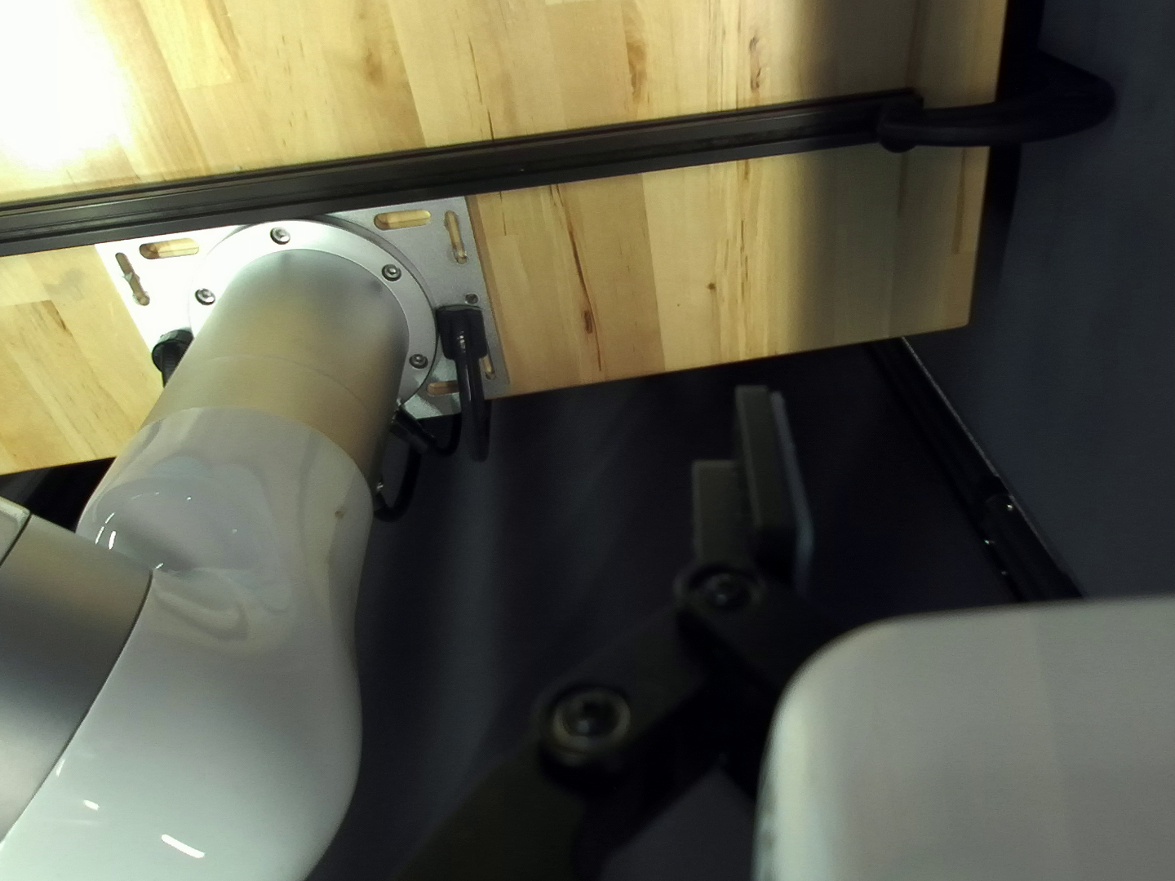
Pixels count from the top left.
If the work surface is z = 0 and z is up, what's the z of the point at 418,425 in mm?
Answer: Roughly 20 millimeters.
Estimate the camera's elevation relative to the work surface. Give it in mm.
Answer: Roughly 448 millimeters.
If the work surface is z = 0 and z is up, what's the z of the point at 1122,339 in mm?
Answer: Roughly 49 millimeters.
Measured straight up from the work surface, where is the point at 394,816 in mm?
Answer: Roughly 121 millimeters.
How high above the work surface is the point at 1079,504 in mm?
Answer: Roughly 50 millimeters.
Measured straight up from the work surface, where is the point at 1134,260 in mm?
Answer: Roughly 42 millimeters.
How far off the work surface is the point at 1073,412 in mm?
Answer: Roughly 22 millimeters.
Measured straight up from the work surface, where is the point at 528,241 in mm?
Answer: Roughly 0 millimeters.
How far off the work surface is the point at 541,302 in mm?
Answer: Roughly 0 millimeters.
